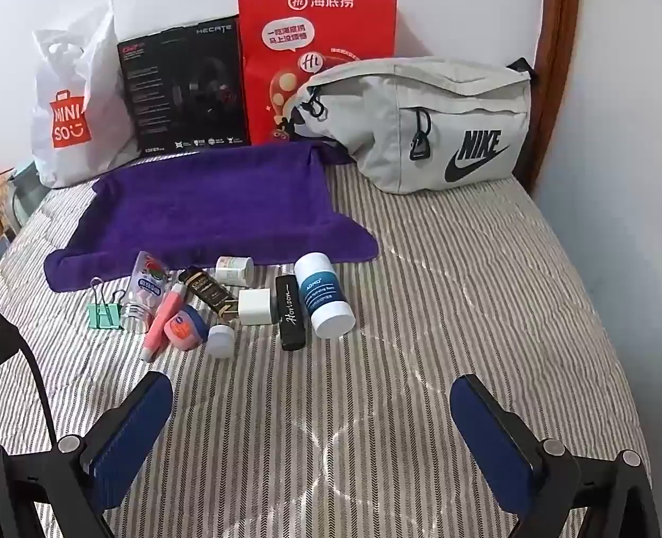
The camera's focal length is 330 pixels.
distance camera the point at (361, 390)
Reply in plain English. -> Depth: 250 millimeters.
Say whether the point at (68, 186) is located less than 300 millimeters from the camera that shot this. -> No
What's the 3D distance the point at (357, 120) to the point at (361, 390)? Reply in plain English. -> They're about 322 millimeters apart.
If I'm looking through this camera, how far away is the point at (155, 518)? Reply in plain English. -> 163 millimeters.
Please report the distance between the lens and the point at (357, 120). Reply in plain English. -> About 390 millimeters.
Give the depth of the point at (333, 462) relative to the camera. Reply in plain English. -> Approximately 209 millimeters.
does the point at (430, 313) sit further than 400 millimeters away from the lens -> No
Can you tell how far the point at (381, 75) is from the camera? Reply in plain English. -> Maybe 333 millimeters.
